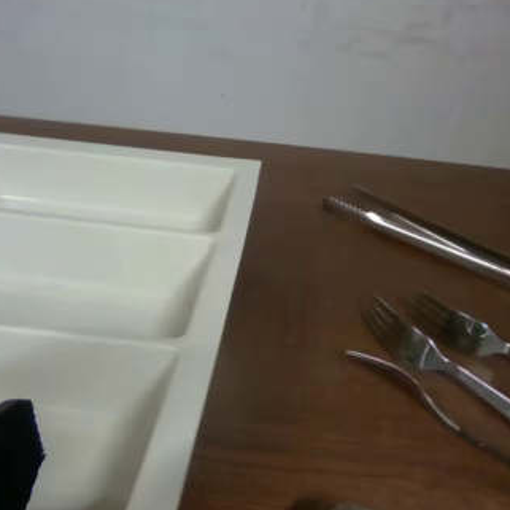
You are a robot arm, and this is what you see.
1. Laying a cloth over one half of the frame, right or left, which half leaves the slim steel utensil at pixel (388, 218) uncovered?
Left
2. Should someone behind the camera, looking the same way, grab the slim steel utensil at pixel (388, 218) with their left or right hand to avoid reaching across their body?
Right
3. In standard image coordinates, where y grows downward, which of the slim steel utensil at pixel (388, 218) or the thin metal utensil at pixel (374, 361) has the larger y value?
The thin metal utensil
4. Suppose the thin metal utensil at pixel (374, 361) gets flicked horizontally so it crosses the whole picture before leaving. Does it go right or left?
Left
